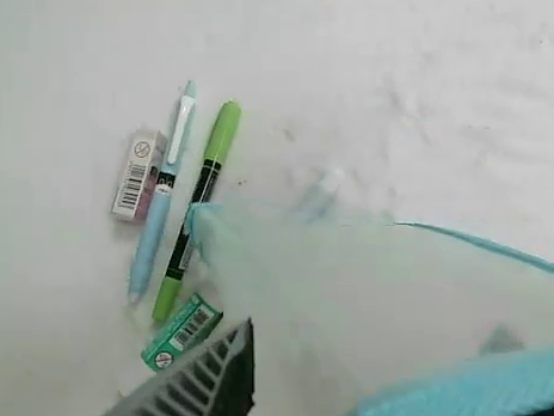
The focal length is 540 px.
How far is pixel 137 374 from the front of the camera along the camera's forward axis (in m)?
0.311

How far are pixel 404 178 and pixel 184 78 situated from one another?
157 mm

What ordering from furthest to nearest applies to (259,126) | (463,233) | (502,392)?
(259,126) → (463,233) → (502,392)

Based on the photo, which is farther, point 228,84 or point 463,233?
point 228,84

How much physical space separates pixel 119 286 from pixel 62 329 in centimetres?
4.4

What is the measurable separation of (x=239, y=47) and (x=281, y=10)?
3.6 centimetres

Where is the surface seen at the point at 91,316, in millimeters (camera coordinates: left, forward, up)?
(113, 328, -66)

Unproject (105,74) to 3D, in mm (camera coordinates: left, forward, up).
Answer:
(116, 370, 90)

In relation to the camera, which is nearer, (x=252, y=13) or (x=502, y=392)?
(x=502, y=392)

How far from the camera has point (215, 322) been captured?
0.294 metres

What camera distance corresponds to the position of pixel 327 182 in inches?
12.51

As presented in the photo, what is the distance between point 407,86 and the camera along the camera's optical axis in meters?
0.325

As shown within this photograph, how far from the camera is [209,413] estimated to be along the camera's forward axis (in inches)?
3.84

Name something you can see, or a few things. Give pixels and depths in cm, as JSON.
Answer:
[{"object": "pale box", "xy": [140, 175], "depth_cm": 33.0}]

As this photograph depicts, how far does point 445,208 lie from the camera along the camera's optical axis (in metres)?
0.302

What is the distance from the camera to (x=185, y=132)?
341mm

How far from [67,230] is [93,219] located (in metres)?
0.019

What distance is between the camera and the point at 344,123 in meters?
0.327
